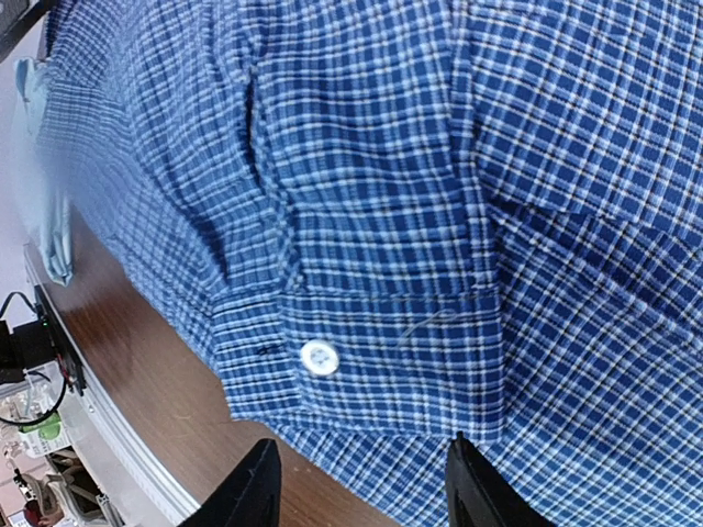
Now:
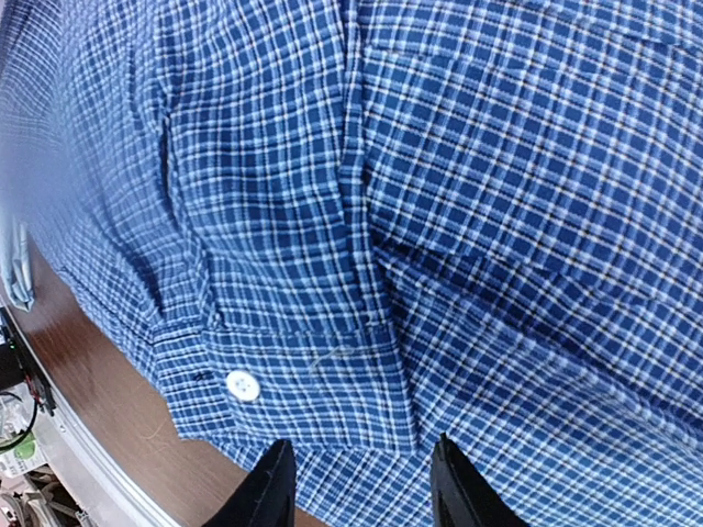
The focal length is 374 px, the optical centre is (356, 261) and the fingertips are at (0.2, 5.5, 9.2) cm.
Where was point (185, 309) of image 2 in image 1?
[255, 274]
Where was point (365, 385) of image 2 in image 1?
[458, 366]
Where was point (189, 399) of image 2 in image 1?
[249, 375]
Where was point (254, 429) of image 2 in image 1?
[323, 409]
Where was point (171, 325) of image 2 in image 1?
[237, 293]
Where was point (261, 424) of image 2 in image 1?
[334, 403]
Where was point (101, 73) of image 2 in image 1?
[172, 30]
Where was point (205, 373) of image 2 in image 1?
[271, 347]
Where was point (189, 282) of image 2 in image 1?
[264, 245]
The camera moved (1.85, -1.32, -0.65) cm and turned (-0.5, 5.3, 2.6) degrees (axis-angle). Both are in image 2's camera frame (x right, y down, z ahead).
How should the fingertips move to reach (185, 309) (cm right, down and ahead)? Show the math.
Same point in image 1: (255, 274)
Lens distortion: too large to triangulate
Estimated depth ≈ 13.3 cm
Right of the camera ≈ -6.6 cm
Down from the camera ≈ 1.8 cm
From the fingertips = (right, down, depth) - fingertips = (-6.6, 1.8, 13.3) - (0.2, 5.5, 9.2) = (-6.8, -3.7, 4.1) cm
If I closed now, would that point be between the fingertips? no
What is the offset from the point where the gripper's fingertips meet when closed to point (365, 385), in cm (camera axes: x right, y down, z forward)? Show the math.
Same point in image 1: (458, 366)
Lens distortion: too large to triangulate
Estimated depth ≈ 11.0 cm
Right of the camera ≈ 0.3 cm
Down from the camera ≈ 3.8 cm
From the fingertips = (right, down, depth) - fingertips = (0.3, 3.8, 11.0) - (0.2, 5.5, 9.2) = (0.1, -1.7, 1.8) cm
If I closed now, would that point be between the fingertips? no
